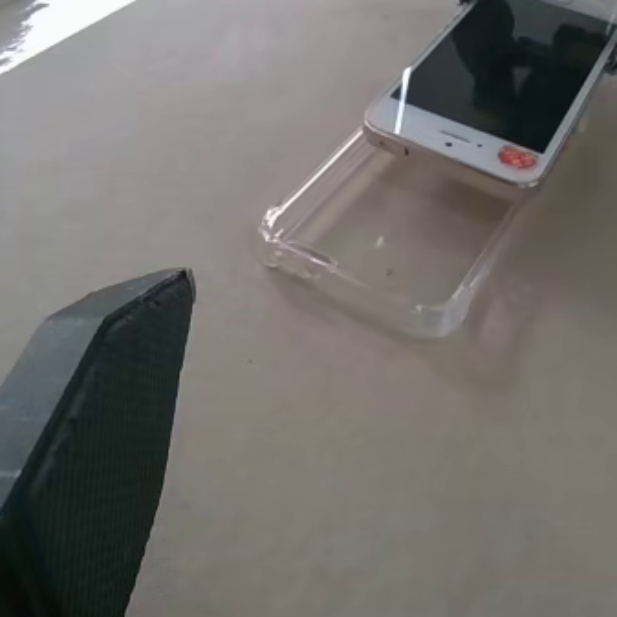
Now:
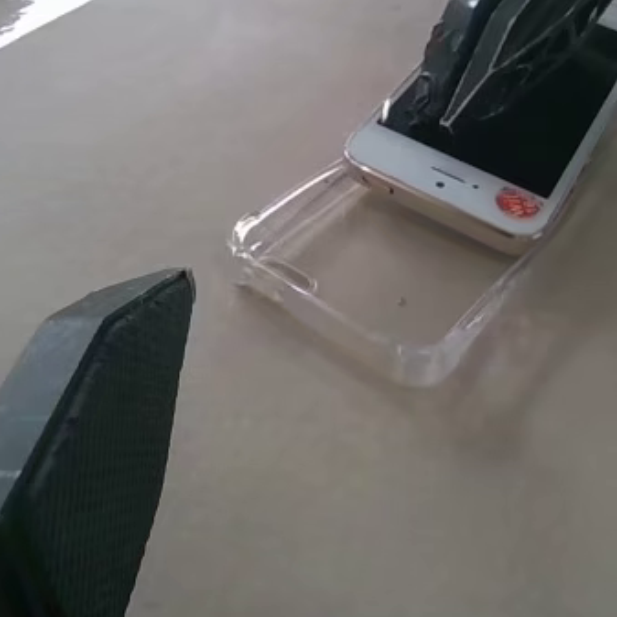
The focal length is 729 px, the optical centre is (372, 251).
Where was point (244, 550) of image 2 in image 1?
[278, 470]
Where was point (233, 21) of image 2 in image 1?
[244, 30]
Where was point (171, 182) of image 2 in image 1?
[197, 173]
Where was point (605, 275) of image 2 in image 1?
[578, 249]
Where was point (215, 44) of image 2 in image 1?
[228, 52]
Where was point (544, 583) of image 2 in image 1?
[528, 493]
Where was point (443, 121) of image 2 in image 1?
moved
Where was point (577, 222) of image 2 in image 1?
[554, 204]
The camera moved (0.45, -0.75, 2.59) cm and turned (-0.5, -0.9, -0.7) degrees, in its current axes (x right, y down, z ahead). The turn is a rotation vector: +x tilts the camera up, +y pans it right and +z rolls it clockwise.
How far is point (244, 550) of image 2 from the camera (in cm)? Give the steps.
Match in image 1: (278, 470)
Lens distortion: small
With the camera's turn undone = (278, 470) rotated by (0.5, 0.9, 0.7) degrees = (287, 462)
Disparity in y = 462 - 550 = -88 px
Pixels from centre = 462 - 251 = 211 px
Depth = (focal length * move down - pixels from centre * move ahead) / disparity = (729 * (-0.75) - 211 * 2.59) / (-88) = (-546.75 - 546.49) / (-88) = -1093.24 / (-88) = 12.4 cm
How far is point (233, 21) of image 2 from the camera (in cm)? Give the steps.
Match in image 1: (244, 30)
Lens distortion: small
With the camera's turn undone = (244, 30) rotated by (0.5, 0.9, 0.7) degrees = (258, 22)
Disparity in x = 258 - 233 = 25 px
Pixels from centre = 258 - 372 = -114 px
Depth = (focal length * move right - pixels from centre * move ahead) / disparity = (729 * 0.45 - (-114) * 2.59) / 25 = (328.05 - (-295.26)) / 25 = 623.31 / 25 = 24.9 cm
